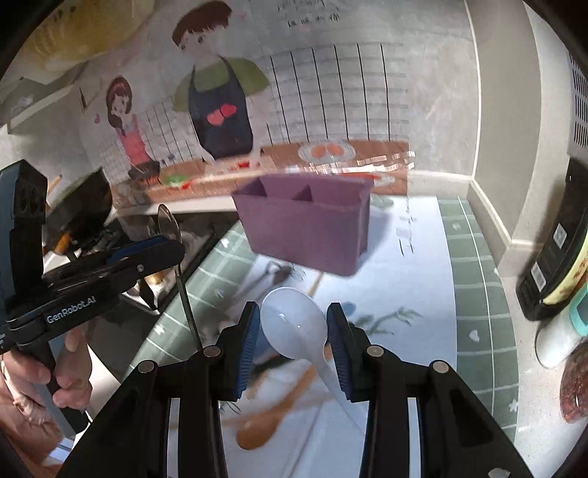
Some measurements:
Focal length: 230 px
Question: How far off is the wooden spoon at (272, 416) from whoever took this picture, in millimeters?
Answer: 181 mm.

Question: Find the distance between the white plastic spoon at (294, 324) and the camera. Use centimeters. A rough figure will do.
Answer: 14 cm.

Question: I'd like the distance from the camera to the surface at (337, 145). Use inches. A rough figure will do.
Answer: 16 in.

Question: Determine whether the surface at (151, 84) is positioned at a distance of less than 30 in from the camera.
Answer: Yep.

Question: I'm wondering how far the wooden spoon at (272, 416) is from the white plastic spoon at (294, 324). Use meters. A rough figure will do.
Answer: 0.13 m.

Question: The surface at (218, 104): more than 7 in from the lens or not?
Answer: Yep.

